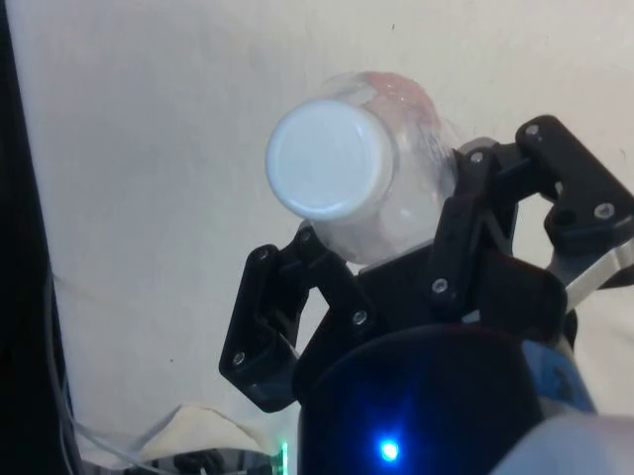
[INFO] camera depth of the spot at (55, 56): 18.8 inches.
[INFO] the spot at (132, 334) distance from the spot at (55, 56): 12.8 inches.
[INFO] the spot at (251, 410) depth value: 30.5 inches.
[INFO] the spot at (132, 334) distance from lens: 27.0 inches.
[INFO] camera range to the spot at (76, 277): 24.7 inches.
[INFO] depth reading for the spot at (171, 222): 23.1 inches.
